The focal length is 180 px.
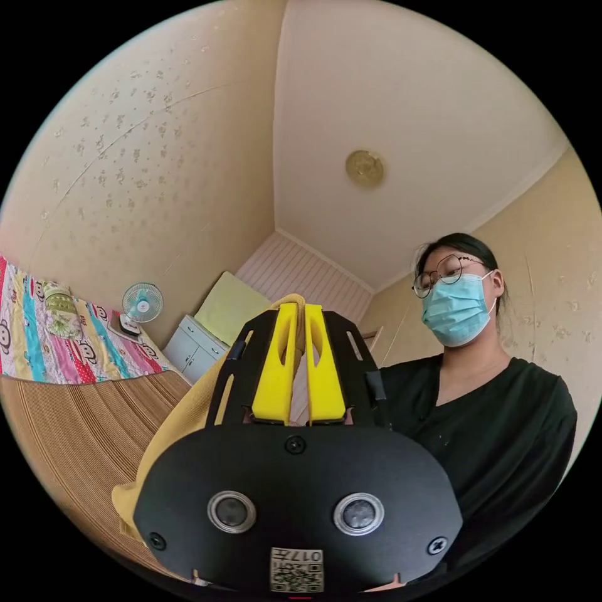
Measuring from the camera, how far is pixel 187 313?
241.1cm

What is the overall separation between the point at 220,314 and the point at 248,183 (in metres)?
2.034

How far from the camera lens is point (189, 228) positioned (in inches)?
66.70

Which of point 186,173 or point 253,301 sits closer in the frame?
point 186,173

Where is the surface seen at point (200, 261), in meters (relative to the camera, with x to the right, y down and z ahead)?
(-1.412, -0.635, 2.172)

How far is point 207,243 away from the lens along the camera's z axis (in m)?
2.099

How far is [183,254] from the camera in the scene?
181.8 cm

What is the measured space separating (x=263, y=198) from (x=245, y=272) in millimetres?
1343

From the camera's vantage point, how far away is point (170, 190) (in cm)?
119.4

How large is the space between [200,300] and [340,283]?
2.492 meters

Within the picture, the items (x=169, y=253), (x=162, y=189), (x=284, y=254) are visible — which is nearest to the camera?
(x=162, y=189)

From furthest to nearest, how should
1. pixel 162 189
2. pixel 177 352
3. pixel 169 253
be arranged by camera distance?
pixel 177 352 → pixel 169 253 → pixel 162 189

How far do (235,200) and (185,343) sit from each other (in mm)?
2203

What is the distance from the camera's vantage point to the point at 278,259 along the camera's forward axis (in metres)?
3.231

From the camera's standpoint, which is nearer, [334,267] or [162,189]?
[162,189]

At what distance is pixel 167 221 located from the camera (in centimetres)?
136.9

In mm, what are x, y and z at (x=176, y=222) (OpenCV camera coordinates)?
(-1359, -910, 1483)

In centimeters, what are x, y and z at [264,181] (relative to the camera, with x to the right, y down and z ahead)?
(-59.4, -198.8, 233.9)

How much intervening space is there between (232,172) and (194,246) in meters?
1.060

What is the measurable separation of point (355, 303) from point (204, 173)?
10.176ft

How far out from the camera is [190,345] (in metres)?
2.320

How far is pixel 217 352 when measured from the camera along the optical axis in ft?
7.777
